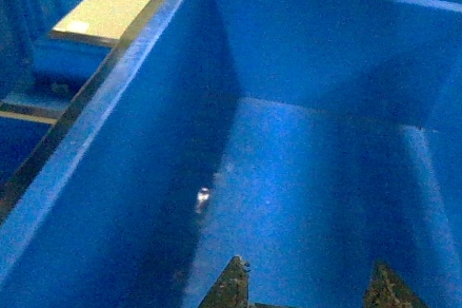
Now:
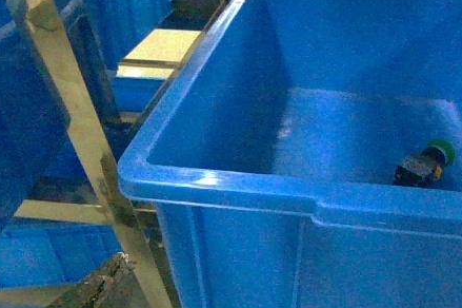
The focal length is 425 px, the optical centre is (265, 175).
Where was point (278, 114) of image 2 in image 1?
[221, 136]
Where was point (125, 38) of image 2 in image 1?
[46, 11]
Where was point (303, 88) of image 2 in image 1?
[255, 98]
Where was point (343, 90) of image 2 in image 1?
[301, 105]
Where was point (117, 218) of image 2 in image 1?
out of view
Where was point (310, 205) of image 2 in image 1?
out of view
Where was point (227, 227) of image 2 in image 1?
out of view
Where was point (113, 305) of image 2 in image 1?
on the gripper
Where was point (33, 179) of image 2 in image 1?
out of view
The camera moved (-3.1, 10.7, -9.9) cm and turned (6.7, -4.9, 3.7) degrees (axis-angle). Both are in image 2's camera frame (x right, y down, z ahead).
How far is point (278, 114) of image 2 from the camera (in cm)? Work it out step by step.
In image 1: (221, 136)
Lens distortion: small
Corrected for the turn = (221, 136) rotated by (-6.7, 4.9, -3.7) degrees = (257, 188)
Parallax in y = 188 - 114 = 74 px
Pixels from centre = 188 - 175 = 13 px
Depth = (focal length * move down - pixels from centre * move ahead) / parallax = (425 * 10.7 - 13 * (-9.9)) / 74 = (4547.5 - (-128.7)) / 74 = 4676.2 / 74 = 63.2 cm
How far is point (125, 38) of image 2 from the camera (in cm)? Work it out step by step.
In image 1: (46, 11)
Lens distortion: small
Corrected for the turn = (46, 11) rotated by (-6.7, 4.9, -3.7) degrees = (89, 83)
Parallax in y = 83 - 38 = 45 px
Pixels from centre = 83 - 175 = -92 px
Depth = (focal length * move down - pixels from centre * move ahead) / parallax = (425 * 10.7 - (-92) * (-9.9)) / 45 = (4547.5 - 910.8) / 45 = 3636.7 / 45 = 80.8 cm
